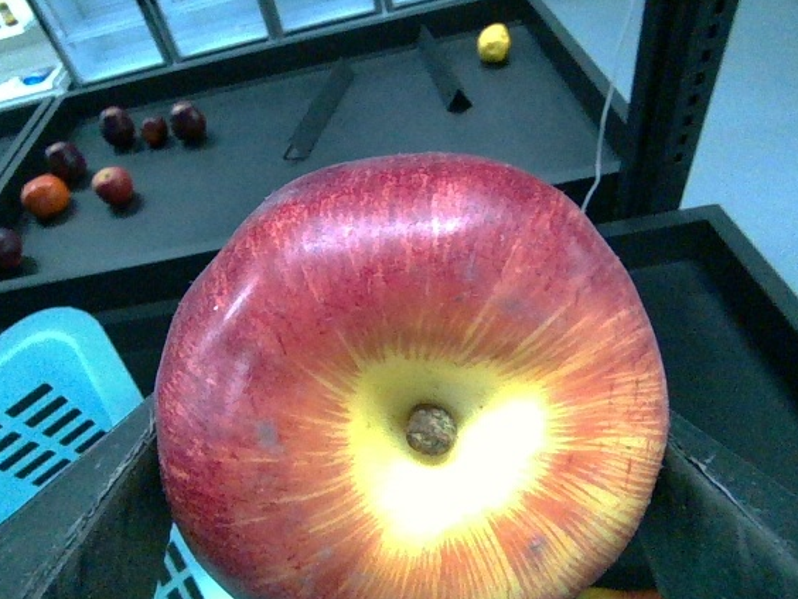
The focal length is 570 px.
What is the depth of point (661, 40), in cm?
61.8
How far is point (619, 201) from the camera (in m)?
0.797
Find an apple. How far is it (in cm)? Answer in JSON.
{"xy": [418, 383], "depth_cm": 7.0}
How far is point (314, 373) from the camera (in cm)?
6.7
